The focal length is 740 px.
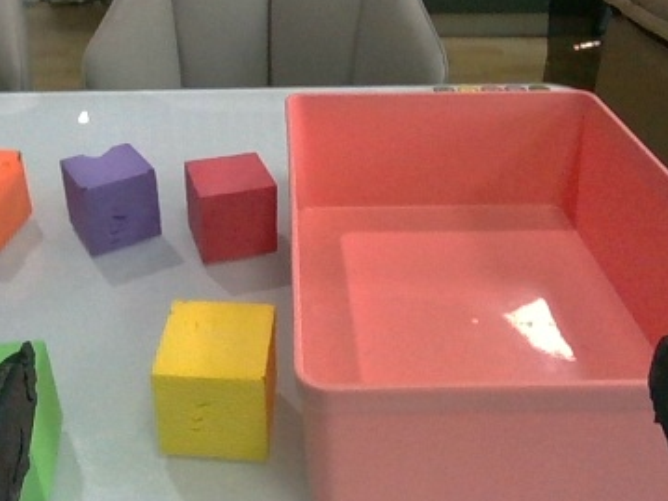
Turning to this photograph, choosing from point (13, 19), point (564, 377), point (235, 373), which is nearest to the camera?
point (235, 373)

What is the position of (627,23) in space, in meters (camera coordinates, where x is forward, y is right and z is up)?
(1.688, 0.651, 0.507)

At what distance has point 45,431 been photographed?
1.266ft

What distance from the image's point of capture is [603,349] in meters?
0.507

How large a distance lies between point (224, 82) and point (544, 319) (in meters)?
0.676

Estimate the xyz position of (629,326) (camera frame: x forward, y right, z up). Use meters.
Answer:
(0.528, 0.198, -0.051)

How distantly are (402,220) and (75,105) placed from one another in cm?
42.0

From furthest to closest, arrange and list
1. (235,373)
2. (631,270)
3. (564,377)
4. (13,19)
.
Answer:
(13,19)
(631,270)
(564,377)
(235,373)

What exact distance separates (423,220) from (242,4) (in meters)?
0.554

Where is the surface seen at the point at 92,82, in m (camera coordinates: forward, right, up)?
(0.907, -0.308, 0.213)

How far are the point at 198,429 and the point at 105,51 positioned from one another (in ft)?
2.150

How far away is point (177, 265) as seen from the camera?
56.8cm

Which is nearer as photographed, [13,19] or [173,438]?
[173,438]

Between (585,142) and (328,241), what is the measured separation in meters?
0.220

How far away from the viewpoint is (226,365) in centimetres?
38.6

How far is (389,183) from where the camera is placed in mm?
636

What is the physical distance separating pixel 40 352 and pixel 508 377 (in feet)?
0.931

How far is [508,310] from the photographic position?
538 millimetres

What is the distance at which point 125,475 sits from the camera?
0.404 metres

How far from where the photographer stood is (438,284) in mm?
558

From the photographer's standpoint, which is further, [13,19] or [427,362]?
[13,19]

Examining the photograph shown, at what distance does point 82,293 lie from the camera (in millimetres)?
534

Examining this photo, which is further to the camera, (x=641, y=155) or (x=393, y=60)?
(x=393, y=60)
